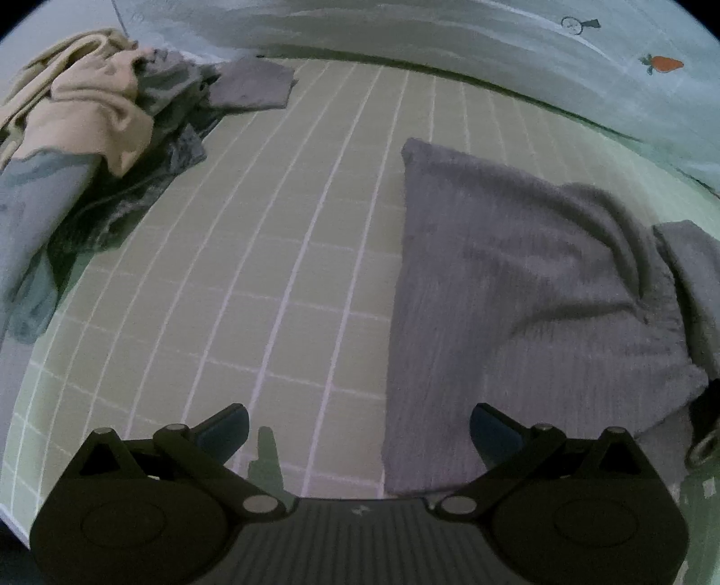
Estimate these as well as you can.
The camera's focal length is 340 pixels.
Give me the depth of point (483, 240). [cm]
It's 19.1 cm away.
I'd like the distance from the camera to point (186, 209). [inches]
9.3 in.
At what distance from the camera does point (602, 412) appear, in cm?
It's 16.6 cm away.
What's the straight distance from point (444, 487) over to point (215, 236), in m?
Approximately 0.221 m.
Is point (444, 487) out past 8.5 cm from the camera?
Yes.
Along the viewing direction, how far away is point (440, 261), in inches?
7.4 in from the camera.
